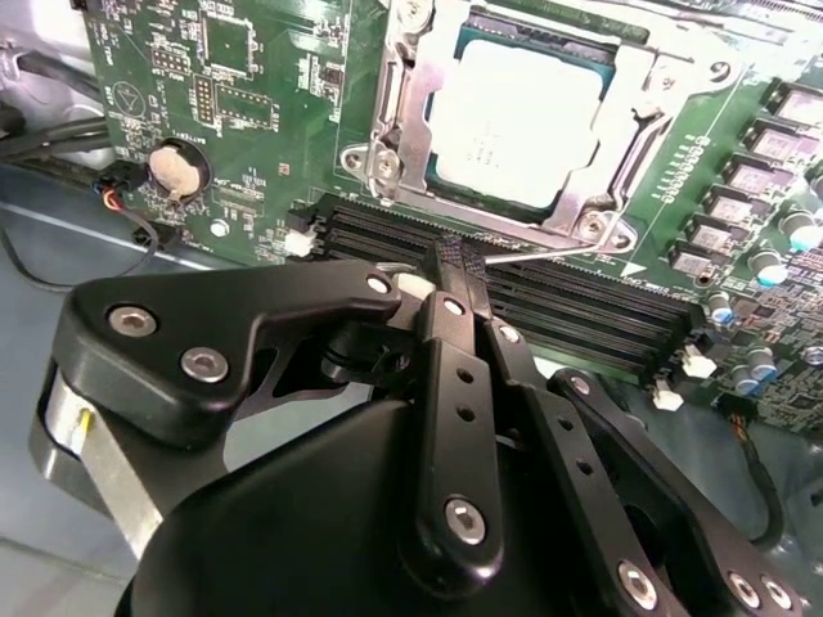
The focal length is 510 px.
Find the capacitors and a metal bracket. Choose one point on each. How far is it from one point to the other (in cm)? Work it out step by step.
Capacitors: at (773, 264), depth: about 15.5 cm
Metal bracket: at (605, 219), depth: about 16.1 cm
Difference in the image plane: about 5.2 cm
Depth difference = 16.1 - 15.5 = 0.6 cm
Total distance = sqrt(difference in the image plane^2 + depth difference^2) = sqrt(5.2^2 + 0.6^2) = 5.2 cm
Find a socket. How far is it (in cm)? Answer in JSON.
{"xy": [387, 140], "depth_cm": 16.1}
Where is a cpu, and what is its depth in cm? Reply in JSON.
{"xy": [521, 121], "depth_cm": 14.5}
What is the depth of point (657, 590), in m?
0.07
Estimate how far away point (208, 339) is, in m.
0.07
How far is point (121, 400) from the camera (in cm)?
6.7
